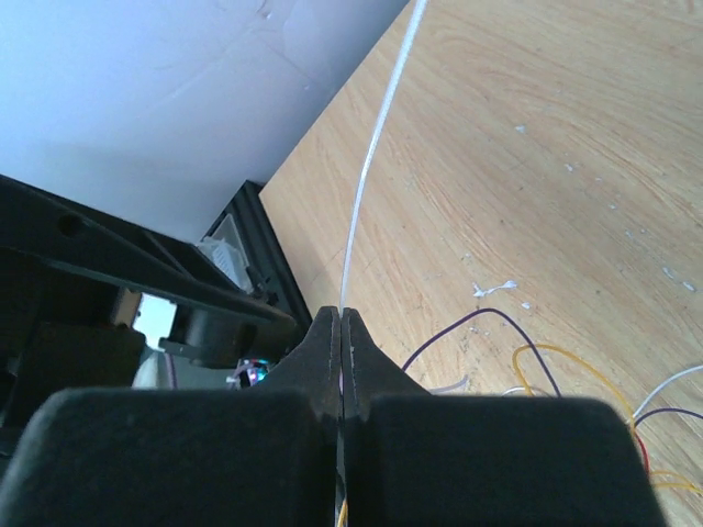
the point at (212,118) distance to camera: 65 centimeters
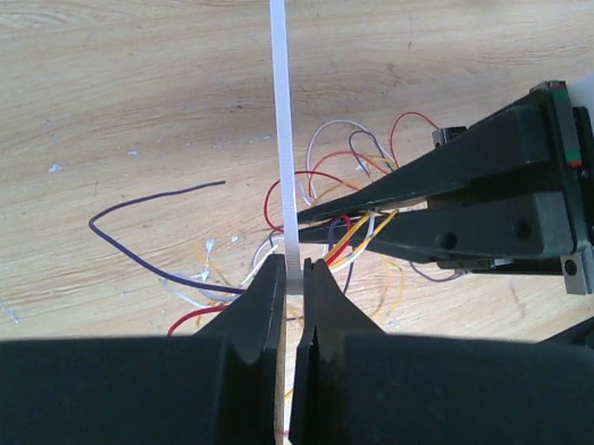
the point at (315,27) distance to camera: 50 centimeters
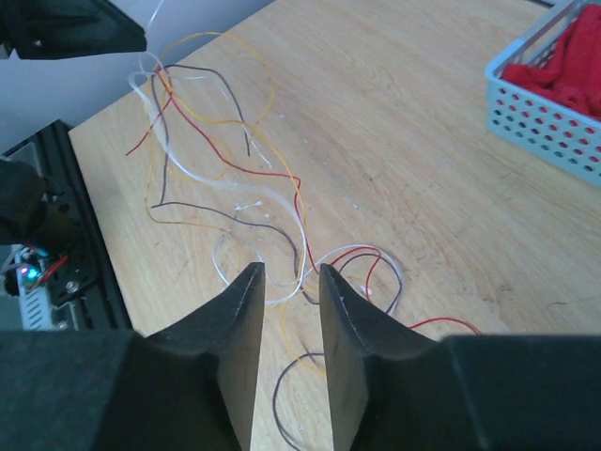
the point at (521,190) distance to camera: 39 centimeters
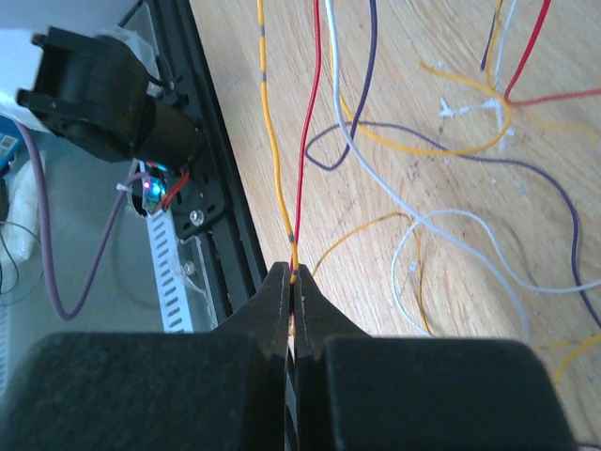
the point at (244,147) distance to camera: 36 centimeters
